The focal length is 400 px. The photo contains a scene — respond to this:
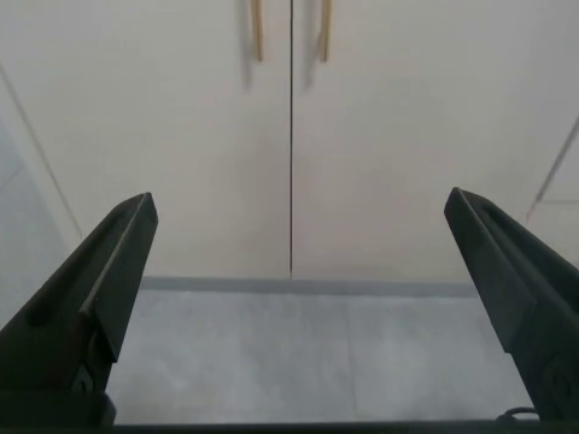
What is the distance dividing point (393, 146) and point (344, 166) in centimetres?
7.7

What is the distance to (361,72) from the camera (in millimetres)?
497

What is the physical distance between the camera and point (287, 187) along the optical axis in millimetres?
619

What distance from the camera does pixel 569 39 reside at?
1.525 ft

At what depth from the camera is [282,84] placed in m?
0.509

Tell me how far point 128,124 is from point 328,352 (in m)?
0.555

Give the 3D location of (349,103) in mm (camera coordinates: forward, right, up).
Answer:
(523, 78, 152)

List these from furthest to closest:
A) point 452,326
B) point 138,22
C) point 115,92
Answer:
point 452,326, point 115,92, point 138,22

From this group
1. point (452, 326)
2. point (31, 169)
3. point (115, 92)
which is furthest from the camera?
point (452, 326)

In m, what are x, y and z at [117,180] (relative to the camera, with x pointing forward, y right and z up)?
(0.615, -0.280, 0.059)

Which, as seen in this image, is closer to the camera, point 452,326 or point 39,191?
point 39,191

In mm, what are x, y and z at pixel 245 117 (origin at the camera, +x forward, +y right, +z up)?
(540, -63, 138)

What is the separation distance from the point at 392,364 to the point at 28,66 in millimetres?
780

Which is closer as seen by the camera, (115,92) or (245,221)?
(115,92)

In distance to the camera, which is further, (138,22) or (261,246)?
(261,246)

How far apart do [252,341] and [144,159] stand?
421mm

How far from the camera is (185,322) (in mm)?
809

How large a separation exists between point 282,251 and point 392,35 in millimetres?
398

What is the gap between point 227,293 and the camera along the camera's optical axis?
2.833ft

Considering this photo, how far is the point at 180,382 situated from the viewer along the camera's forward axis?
72.1 centimetres

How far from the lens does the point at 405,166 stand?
58.7 centimetres

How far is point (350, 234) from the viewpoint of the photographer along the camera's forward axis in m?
0.682

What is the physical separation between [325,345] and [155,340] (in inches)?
13.70
